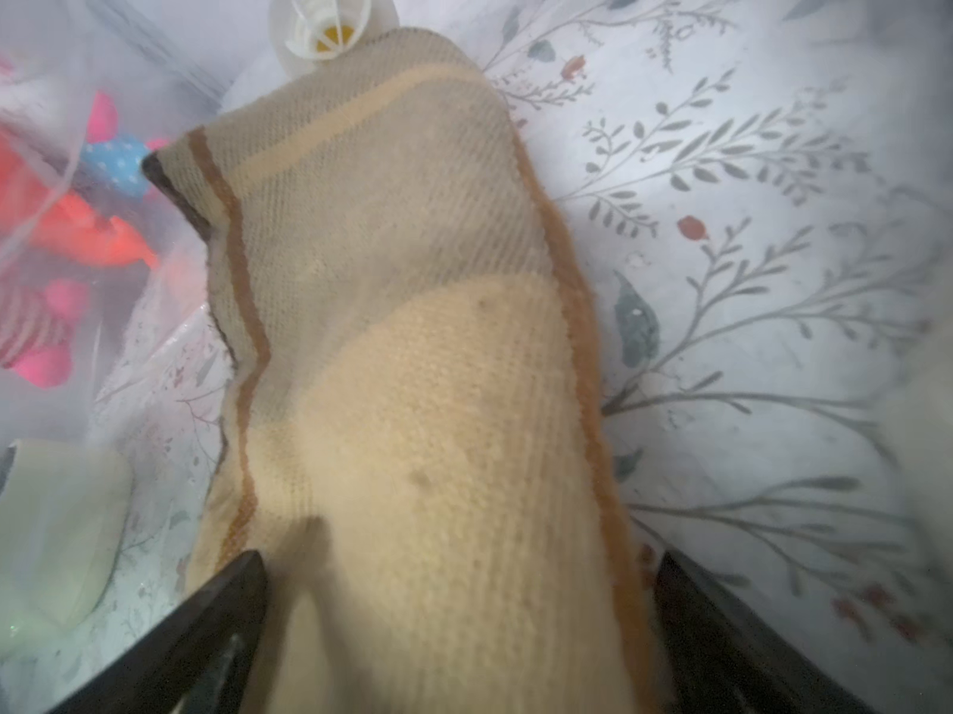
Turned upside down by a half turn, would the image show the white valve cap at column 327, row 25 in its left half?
no
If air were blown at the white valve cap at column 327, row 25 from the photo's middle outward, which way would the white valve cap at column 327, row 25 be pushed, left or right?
left
